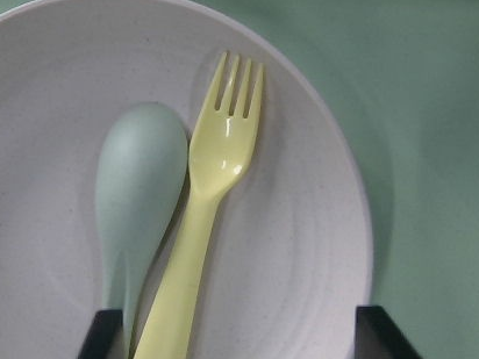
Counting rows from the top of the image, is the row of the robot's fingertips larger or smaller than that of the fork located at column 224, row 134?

larger

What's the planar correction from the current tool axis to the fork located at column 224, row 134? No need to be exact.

2 mm to the left / 53 mm up

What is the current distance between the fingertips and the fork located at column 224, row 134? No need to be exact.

82 mm

